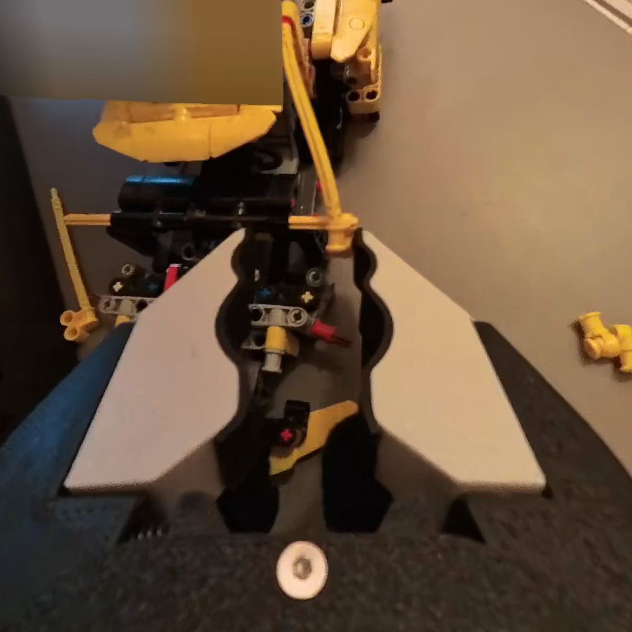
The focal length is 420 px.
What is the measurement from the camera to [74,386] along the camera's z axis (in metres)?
0.079

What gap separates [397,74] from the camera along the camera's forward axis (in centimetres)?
19.7

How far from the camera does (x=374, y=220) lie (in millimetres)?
183

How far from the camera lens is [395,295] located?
10.2 cm

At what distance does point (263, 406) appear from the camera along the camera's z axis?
0.171m

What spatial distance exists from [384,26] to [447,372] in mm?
201

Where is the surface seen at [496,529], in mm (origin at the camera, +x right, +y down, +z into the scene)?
(24, 28, 60)

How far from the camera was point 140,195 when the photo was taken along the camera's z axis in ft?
0.516

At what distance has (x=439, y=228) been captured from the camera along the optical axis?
0.176m

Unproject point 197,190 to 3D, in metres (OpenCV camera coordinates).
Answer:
(-0.045, -0.048, 0.153)

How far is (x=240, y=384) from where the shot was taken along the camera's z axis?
8.0 cm

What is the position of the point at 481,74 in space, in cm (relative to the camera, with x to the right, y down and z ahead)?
(7.6, -11.2, 18.7)

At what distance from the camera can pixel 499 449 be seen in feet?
0.229

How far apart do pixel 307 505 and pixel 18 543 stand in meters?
0.119
